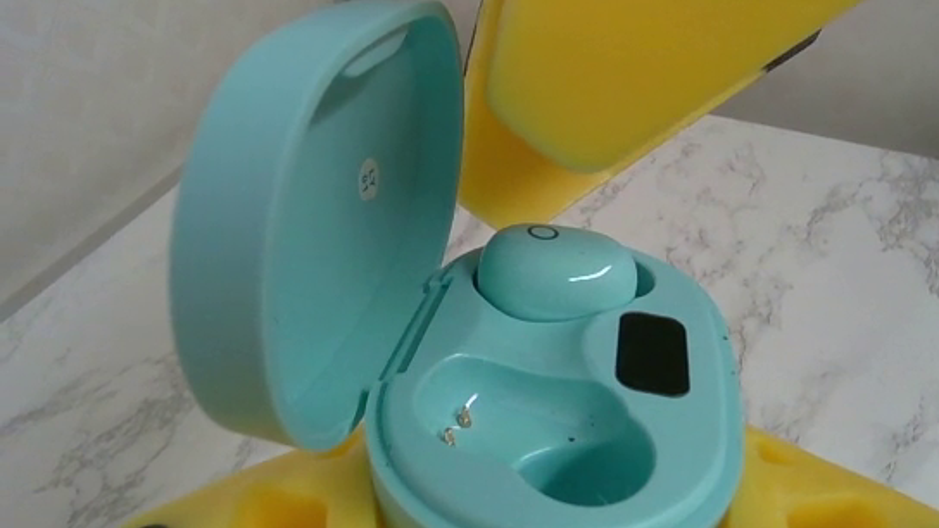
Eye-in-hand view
With left and right reversed by mistake, which of the teal earbud at [542, 273] or the lid at [316, 202] would be picked as 'the one on the left'?
(A) the lid
(B) the teal earbud

(B)

Were this image turned on its side clockwise, would the teal earbud at [542, 273] be shown above or below the lid at [316, 202]?
(A) below
(B) above

(A)

